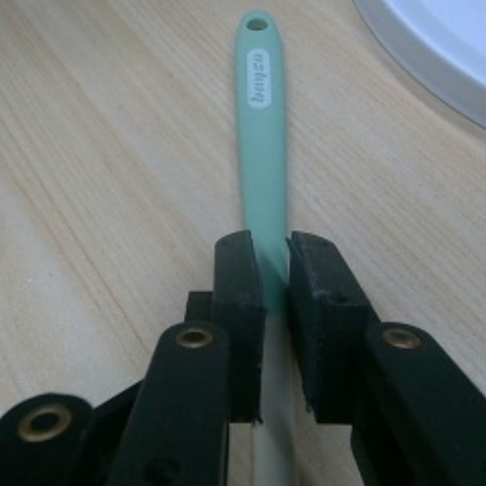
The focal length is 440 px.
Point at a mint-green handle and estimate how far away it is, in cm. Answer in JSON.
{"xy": [260, 104], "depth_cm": 12.5}
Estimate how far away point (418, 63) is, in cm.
13.7
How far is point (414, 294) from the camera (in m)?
0.113
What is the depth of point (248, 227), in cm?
10.3
